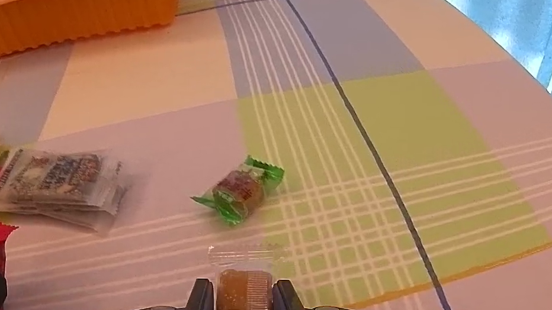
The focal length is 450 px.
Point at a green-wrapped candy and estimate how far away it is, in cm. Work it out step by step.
Position in the image: (240, 193)
Edge pixels: (215, 211), (276, 166)
Size in the image = √((276 - 215)² + (211 - 166)²) = 76 px
Actual size ≈ 3.9 cm
Depth = focal length × actual size / size in the image = 450 × 3.9 / 76 = 23.1 cm
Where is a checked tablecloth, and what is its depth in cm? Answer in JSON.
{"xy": [391, 107], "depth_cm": 28.1}
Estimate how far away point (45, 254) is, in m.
0.219
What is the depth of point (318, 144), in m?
0.262
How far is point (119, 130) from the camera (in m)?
0.291
